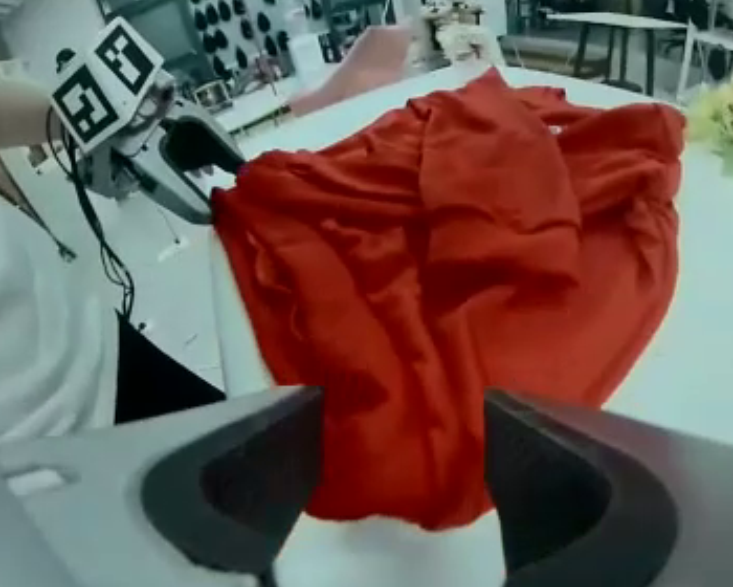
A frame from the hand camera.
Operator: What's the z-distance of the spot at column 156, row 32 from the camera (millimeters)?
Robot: 2660 mm
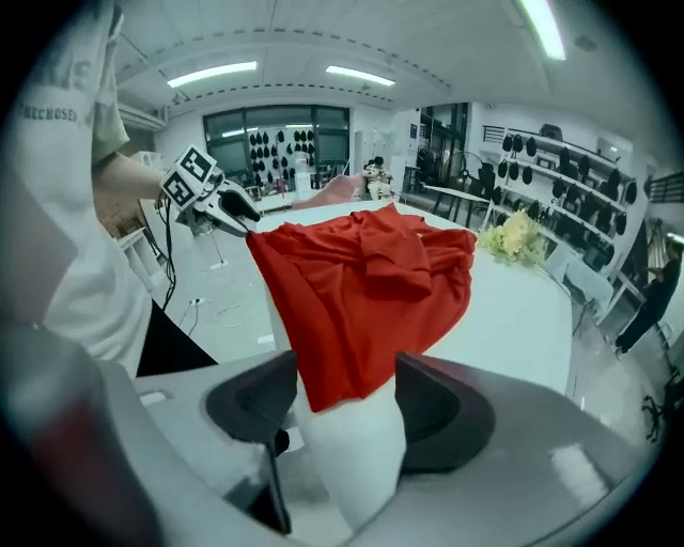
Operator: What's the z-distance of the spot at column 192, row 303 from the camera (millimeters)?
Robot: 1247 mm
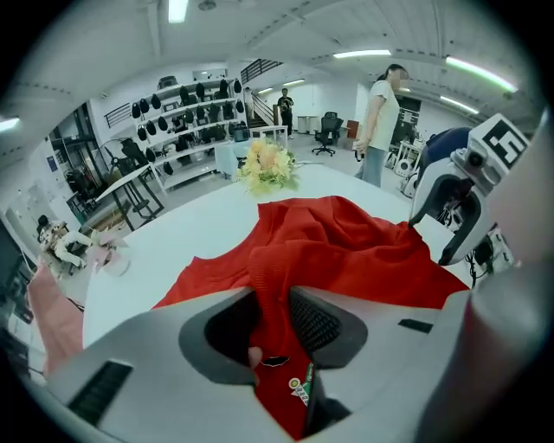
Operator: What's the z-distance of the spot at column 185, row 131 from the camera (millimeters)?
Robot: 1775 mm
